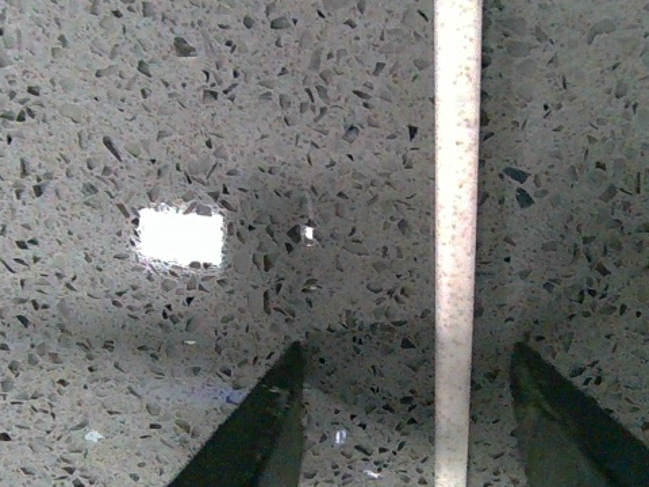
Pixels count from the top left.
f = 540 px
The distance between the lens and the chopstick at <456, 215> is 88 mm.
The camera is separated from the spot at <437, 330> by 96 mm.
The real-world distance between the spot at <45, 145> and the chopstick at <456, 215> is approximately 72 mm.
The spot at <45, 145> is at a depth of 95 mm.
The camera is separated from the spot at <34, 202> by 98 mm.
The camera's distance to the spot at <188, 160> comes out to 94 mm.
